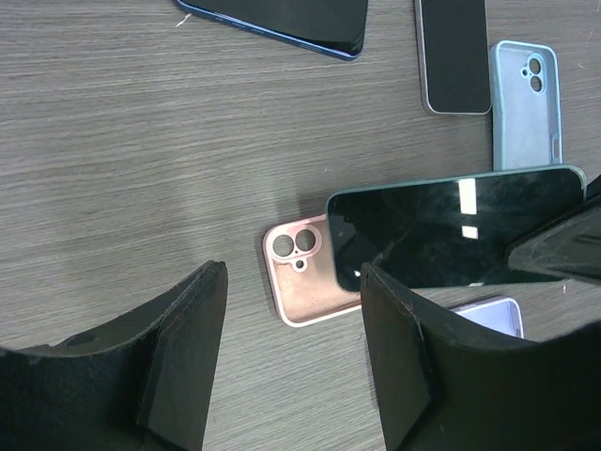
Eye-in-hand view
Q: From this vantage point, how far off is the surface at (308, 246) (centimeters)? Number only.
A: 28.2
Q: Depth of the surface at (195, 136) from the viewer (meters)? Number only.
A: 0.256
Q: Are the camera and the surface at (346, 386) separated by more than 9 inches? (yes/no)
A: Yes.
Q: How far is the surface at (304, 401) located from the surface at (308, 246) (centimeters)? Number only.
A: 11.7
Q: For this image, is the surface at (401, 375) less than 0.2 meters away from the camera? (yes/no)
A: Yes.
